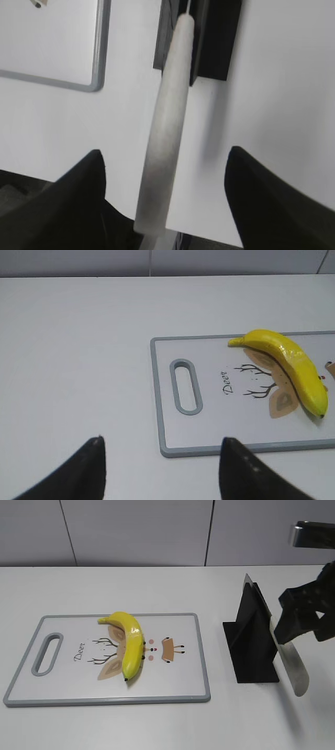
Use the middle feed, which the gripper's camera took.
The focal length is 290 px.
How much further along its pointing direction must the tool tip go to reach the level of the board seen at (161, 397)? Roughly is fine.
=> 0.30 metres
